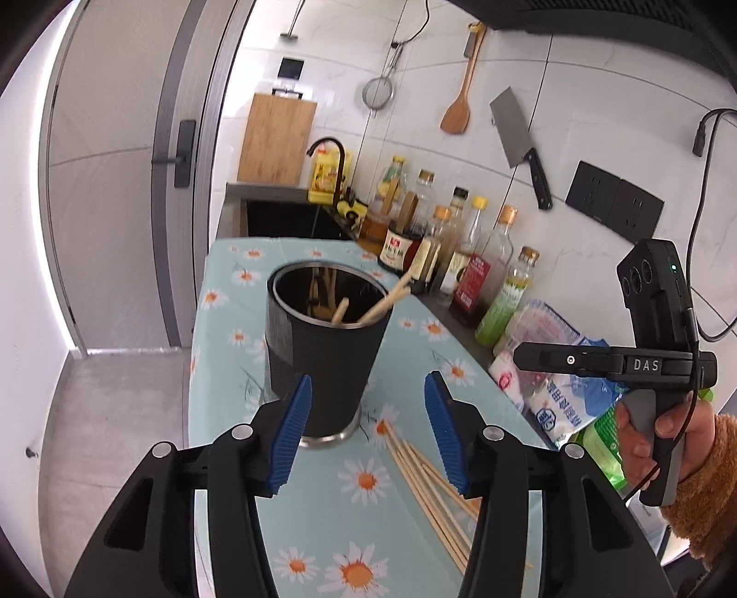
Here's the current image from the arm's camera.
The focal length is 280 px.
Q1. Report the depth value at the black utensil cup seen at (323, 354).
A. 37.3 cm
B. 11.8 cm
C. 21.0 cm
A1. C

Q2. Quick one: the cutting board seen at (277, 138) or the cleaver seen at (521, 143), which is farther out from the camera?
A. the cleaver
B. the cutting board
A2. B

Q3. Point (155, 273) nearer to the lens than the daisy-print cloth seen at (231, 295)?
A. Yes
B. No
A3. B

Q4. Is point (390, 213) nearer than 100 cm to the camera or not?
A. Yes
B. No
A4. A

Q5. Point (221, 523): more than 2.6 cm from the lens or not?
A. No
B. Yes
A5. B

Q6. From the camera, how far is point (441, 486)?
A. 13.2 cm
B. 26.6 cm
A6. B

